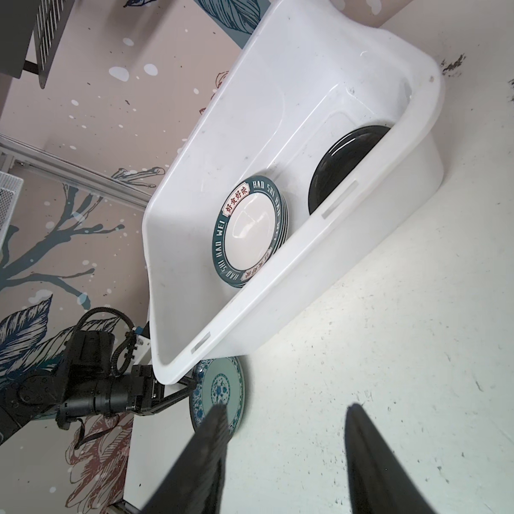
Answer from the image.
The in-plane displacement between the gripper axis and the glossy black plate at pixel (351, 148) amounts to 96mm to the right and 27mm up.
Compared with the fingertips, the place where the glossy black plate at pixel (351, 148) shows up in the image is higher.
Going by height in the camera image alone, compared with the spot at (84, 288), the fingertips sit lower.
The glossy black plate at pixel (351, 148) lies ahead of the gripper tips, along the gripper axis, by 358mm.
